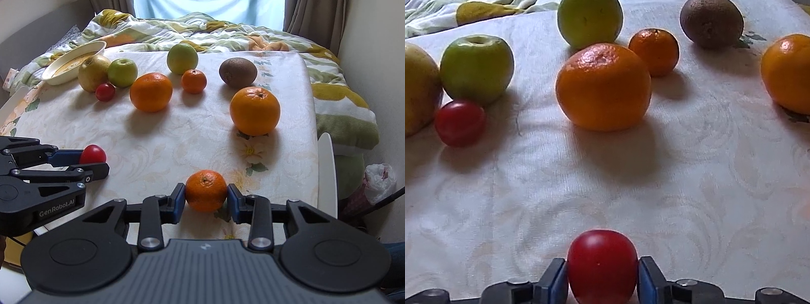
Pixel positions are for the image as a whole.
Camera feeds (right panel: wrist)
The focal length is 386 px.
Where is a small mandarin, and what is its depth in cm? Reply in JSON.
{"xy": [654, 51], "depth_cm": 24.9}
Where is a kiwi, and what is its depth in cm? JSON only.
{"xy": [711, 21], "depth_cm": 26.4}
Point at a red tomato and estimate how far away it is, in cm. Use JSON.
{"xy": [602, 270], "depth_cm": 13.6}
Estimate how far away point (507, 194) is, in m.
0.20
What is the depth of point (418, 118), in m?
0.23
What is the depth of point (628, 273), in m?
0.14
